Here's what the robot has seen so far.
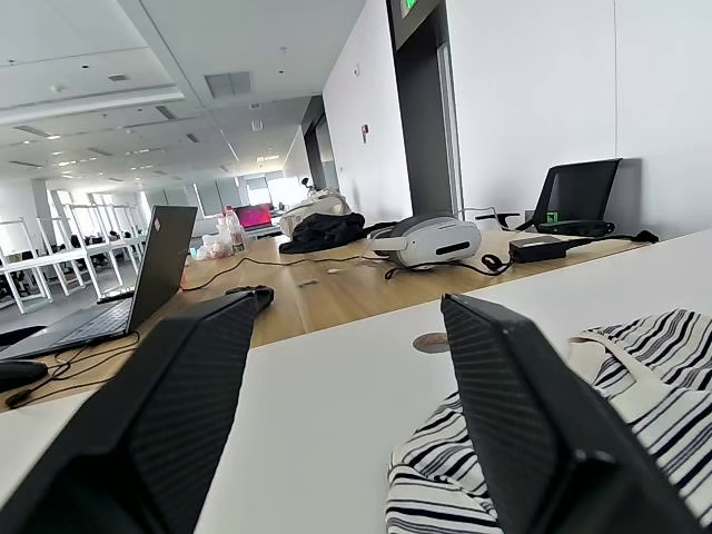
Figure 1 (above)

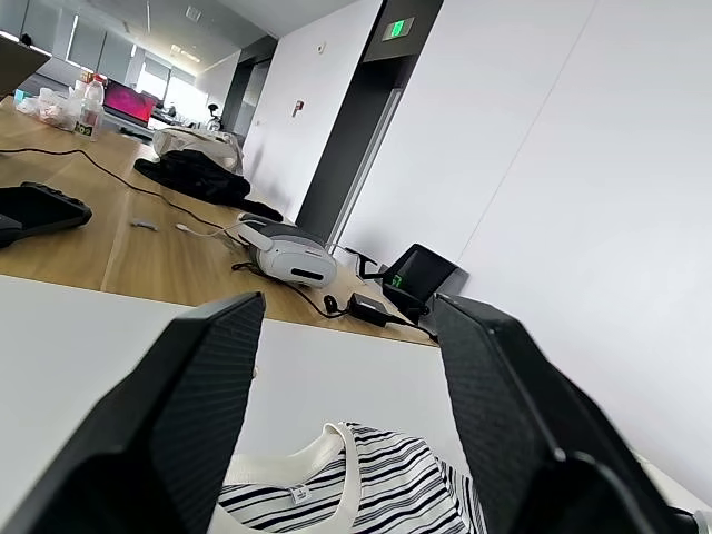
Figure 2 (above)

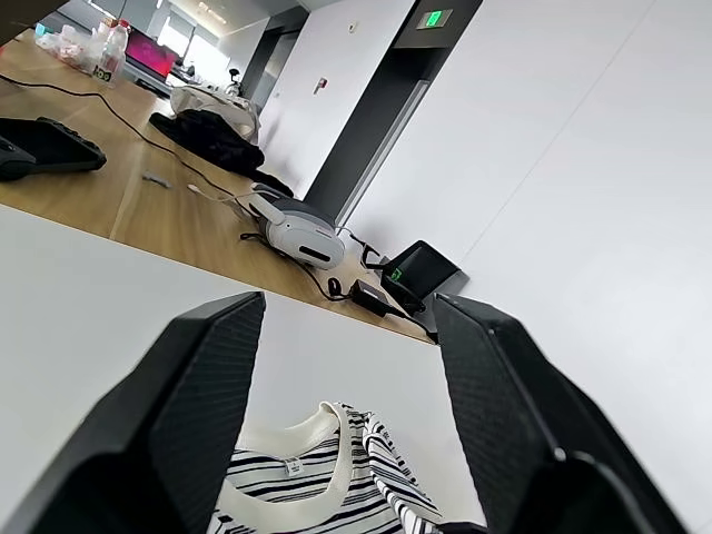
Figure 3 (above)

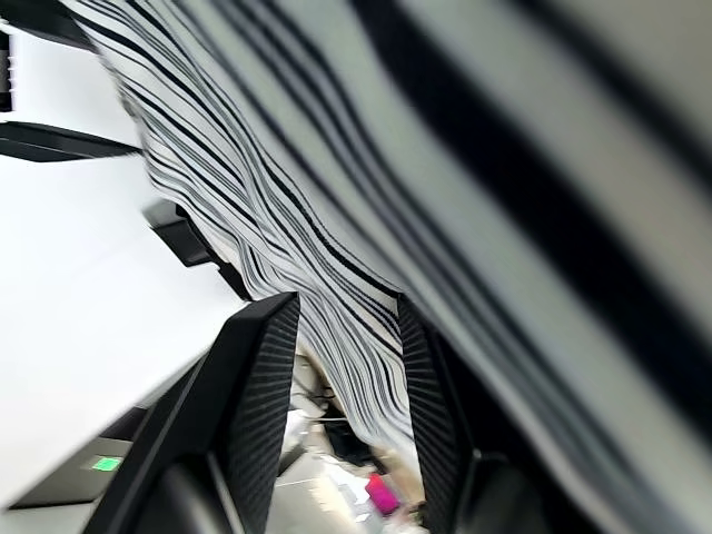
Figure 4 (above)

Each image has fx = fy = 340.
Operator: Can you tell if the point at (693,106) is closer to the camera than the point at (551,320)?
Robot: Yes.
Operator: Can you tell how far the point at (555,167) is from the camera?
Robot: Estimated at 1.8 in.
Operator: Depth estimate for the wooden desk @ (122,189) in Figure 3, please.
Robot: 20.8 in or so.
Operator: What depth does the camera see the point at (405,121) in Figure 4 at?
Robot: 2.6 in from the camera.
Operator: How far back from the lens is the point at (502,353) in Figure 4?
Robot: Looks like 2.6 in.
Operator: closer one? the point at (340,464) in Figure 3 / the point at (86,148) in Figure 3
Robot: The closer one is the point at (340,464) in Figure 3.
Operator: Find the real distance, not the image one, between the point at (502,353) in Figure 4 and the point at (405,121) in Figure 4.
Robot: Around 1.9 in, point to point.
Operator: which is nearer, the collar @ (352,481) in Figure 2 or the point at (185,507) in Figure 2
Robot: The point at (185,507) in Figure 2 is closer to the camera.
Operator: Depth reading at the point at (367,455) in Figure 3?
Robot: Close to 12.2 in.
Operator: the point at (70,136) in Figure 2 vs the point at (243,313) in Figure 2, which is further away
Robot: The point at (70,136) in Figure 2.
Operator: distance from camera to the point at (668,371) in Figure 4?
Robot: Maybe 2.0 in.
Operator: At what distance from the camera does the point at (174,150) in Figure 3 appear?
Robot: 36.1 in from the camera.
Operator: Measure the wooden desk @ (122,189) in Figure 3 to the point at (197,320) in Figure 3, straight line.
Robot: The distance is about 23.1 in.
